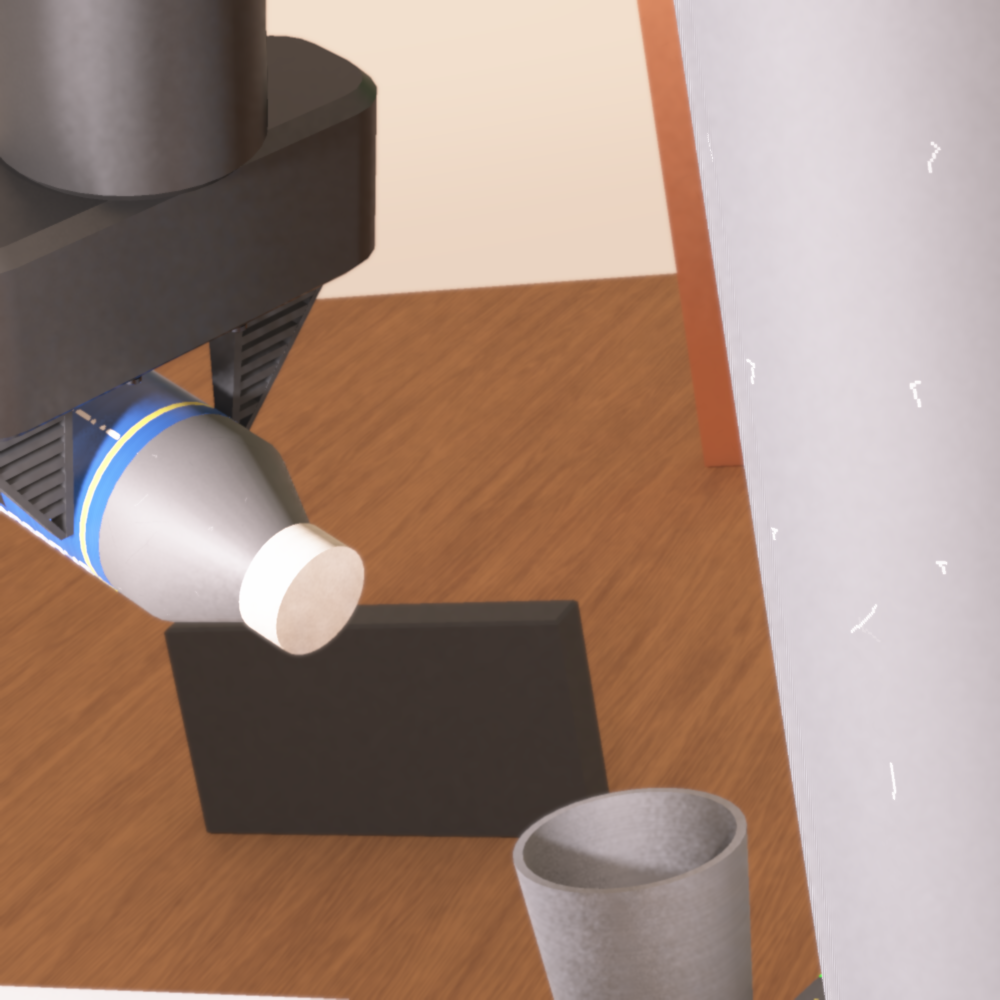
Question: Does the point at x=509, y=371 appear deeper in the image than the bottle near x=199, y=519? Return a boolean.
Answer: true

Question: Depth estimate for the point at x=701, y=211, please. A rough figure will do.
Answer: 4.0 m

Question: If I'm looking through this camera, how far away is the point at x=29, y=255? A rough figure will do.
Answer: 0.6 m

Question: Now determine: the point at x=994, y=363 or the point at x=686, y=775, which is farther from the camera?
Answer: the point at x=686, y=775

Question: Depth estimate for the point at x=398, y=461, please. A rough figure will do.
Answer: 4.5 m

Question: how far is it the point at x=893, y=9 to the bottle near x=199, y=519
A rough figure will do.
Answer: 0.4 m

